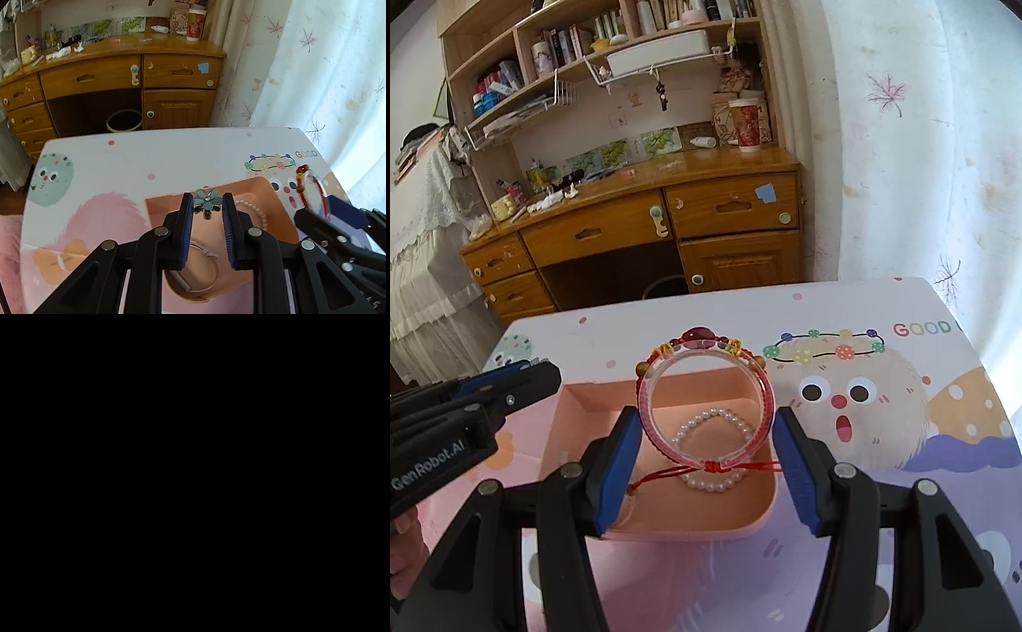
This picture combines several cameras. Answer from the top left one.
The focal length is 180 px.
(1) The peach tray seen at (x=159, y=202) and the white curtain seen at (x=332, y=61): which of them is farther from the lens?
1: the white curtain
2: the peach tray
Solution: 1: the white curtain
(2) Less than 20 cm from the camera: is that where the teal flower brooch seen at (x=207, y=200) is?
1: Yes
2: No
Solution: 1: Yes
(3) Give the depth of point (x=157, y=12) relative to the camera.
1: 80.9 cm
2: 160.3 cm
3: 629.1 cm
4: 317.6 cm
Solution: 1: 80.9 cm
(4) Tell me if the waste bin seen at (x=124, y=121) is nearer to the camera than 80 cm.
1: No
2: Yes
Solution: 1: No
(5) How far apart, point to point, are the white curtain seen at (x=332, y=61) and the peach tray seen at (x=159, y=202)?
1: 82.5 cm
2: 50.5 cm
Solution: 2: 50.5 cm
(6) If I'm looking through this camera, how far away is point (x=149, y=42)?
1: 147.0 cm
2: 97.2 cm
3: 64.3 cm
Solution: 3: 64.3 cm
(7) How much distance separates the camera from point (x=292, y=83)?
1: 20.9 cm
2: 75.0 cm
3: 39.6 cm
Solution: 3: 39.6 cm
